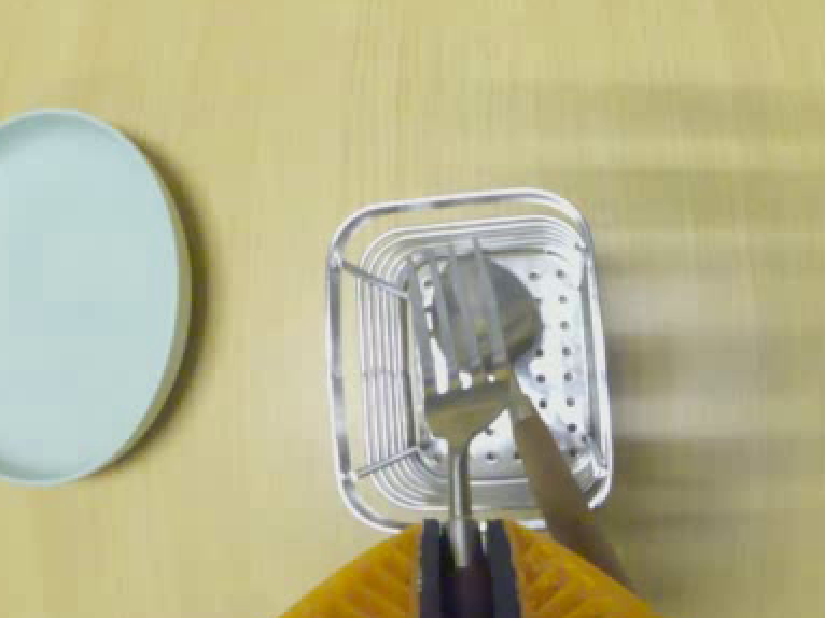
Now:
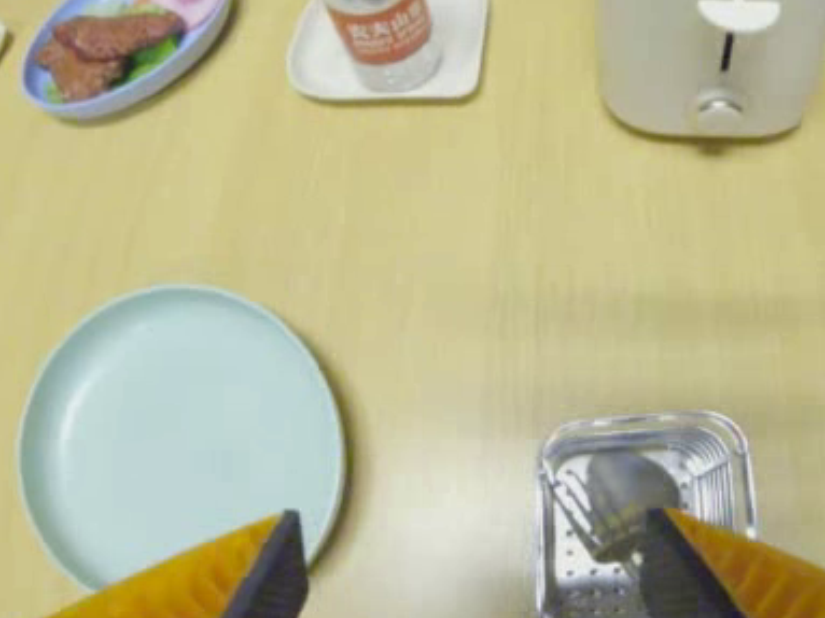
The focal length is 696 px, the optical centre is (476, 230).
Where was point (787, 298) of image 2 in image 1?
[691, 74]
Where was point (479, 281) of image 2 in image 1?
[337, 69]
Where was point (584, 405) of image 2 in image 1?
[445, 184]
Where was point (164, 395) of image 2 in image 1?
[28, 230]
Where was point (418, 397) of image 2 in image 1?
[272, 200]
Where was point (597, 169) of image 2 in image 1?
out of view
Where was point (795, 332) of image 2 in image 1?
[702, 113]
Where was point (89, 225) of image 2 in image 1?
out of view
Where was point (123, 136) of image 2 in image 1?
out of view
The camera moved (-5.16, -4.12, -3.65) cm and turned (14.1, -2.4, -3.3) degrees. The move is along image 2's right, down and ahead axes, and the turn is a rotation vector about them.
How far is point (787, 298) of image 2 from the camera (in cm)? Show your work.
Same point in image 1: (691, 74)
Lens distortion: too large to triangulate
Depth by eye ≈ 33.8 cm
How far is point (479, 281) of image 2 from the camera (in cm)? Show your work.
Same point in image 1: (337, 69)
Lens distortion: too large to triangulate
Depth by eye ≈ 37.0 cm
